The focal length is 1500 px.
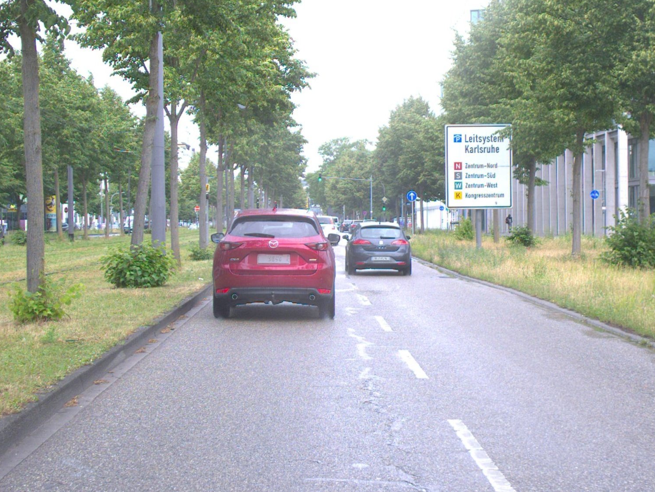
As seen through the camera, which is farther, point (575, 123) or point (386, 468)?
point (575, 123)

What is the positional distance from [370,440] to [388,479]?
5.41ft

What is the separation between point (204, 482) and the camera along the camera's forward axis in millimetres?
8562

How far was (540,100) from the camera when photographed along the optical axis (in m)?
47.1

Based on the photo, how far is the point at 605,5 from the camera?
39942 mm

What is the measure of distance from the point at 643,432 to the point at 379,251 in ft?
95.6

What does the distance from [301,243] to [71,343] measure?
6369 mm

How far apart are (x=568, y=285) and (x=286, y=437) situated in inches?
735

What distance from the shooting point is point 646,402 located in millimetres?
12682

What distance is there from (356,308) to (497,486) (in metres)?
16.0

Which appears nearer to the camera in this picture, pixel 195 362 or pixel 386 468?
pixel 386 468

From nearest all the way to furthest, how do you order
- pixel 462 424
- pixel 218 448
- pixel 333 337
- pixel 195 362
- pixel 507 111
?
1. pixel 218 448
2. pixel 462 424
3. pixel 195 362
4. pixel 333 337
5. pixel 507 111

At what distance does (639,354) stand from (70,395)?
7718 mm

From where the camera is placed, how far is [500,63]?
58.7 metres

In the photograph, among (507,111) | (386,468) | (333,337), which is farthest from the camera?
(507,111)

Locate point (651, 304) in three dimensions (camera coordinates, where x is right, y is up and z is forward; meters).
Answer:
(4.49, -0.80, 20.78)

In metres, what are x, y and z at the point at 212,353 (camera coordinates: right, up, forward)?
(-1.28, -1.18, 16.55)

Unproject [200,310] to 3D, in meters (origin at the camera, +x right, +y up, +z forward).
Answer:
(-2.02, -1.03, 23.87)

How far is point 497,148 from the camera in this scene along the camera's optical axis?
2112 inches

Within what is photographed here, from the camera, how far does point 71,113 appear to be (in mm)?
78867

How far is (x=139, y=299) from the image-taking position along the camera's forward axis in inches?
903

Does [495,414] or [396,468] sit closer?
[396,468]

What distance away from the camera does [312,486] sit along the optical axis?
27.9 ft
